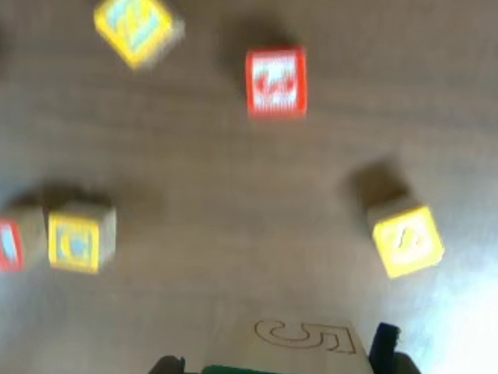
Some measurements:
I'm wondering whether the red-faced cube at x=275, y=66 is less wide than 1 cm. nope
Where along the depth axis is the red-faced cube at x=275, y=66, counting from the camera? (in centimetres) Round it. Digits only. 25
